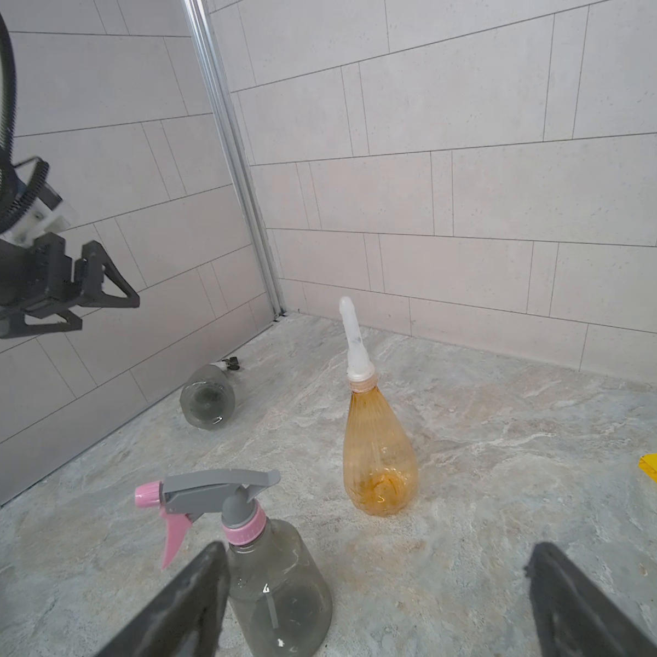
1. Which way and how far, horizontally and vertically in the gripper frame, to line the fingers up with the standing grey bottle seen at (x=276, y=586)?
Move the gripper 8.4cm to the left and 20.6cm down.
